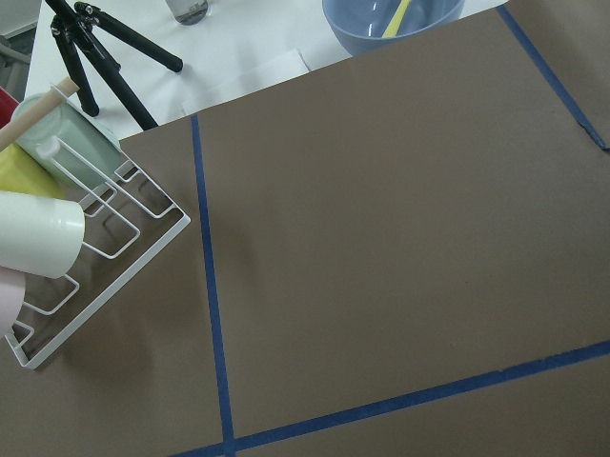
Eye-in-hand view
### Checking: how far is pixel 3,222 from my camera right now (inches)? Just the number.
14.3

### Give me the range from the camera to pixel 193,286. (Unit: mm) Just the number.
460

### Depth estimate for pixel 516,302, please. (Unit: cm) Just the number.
37.8

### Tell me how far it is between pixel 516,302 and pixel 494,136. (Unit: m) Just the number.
0.175

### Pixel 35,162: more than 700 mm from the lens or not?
no

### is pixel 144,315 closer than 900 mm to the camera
yes

